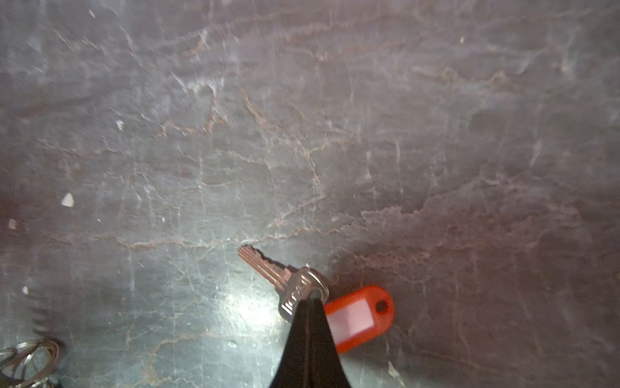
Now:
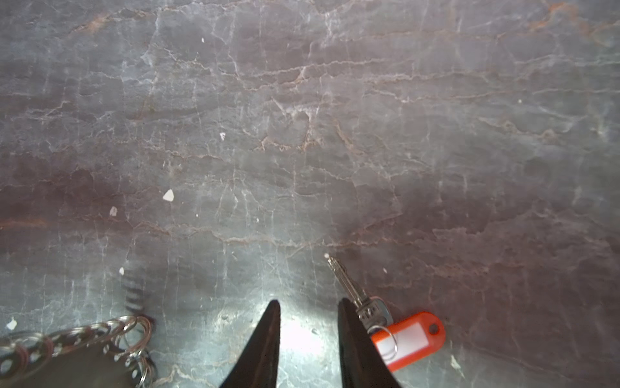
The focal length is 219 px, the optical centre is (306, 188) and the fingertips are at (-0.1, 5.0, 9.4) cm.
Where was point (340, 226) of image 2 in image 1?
[255, 218]
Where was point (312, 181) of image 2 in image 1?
[220, 168]
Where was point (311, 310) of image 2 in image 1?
[226, 319]
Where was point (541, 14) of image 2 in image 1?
out of view
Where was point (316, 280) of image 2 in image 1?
[231, 284]
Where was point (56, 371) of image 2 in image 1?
out of view
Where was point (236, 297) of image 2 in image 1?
[145, 310]
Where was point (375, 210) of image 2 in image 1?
[294, 195]
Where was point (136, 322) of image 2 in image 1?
[35, 348]
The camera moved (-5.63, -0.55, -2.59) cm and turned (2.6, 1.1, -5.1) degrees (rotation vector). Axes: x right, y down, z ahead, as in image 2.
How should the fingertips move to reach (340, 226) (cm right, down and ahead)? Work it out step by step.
Match in image 1: (255, 218)
Lens distortion: small
With the camera's turn undone = (255, 218) rotated by (-2.6, -1.1, 5.1) degrees = (247, 223)
Disparity in x = 247 - 340 = -93 px
Pixels from centre = 247 - 306 = -59 px
Depth = (focal length × move right - pixels from centre × move ahead) / disparity = (219 × (-5.63) - (-59) × (-2.59)) / (-93) = (-1232.97 - 152.81) / (-93) = -1385.78 / (-93) = 14.9 cm
Right of the camera ≈ 2.3 cm
Down from the camera ≈ 2.4 cm
Offset = (right, down, depth) - fingertips = (2.3, 2.4, 14.9) - (-0.1, 5.0, 9.4) = (2.4, -2.6, 5.5) cm
Between the fingers? no
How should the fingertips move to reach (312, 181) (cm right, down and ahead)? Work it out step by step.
Match in image 1: (220, 168)
Lens distortion: small
With the camera's turn undone = (220, 168) rotated by (-2.6, -1.1, 5.1) degrees = (217, 170)
Disparity in x = 217 - 312 = -95 px
Pixels from centre = 217 - 306 = -89 px
Depth = (focal length × move right - pixels from centre × move ahead) / disparity = (219 × (-5.63) - (-89) × (-2.59)) / (-95) = (-1232.97 - 230.51) / (-95) = -1463.48 / (-95) = 15.4 cm
Right of the camera = (x - centre x) × depth / focal length = (312 - 306) × 15.4 / 219 = 0.4 cm
Down from the camera = (y - centre y) × depth / focal length = (181 - 188) × 15.4 / 219 = -0.5 cm
Offset = (right, down, depth) - fingertips = (0.4, -0.5, 15.4) - (-0.1, 5.0, 9.4) = (0.5, -5.5, 6.0) cm
Between the fingers? no
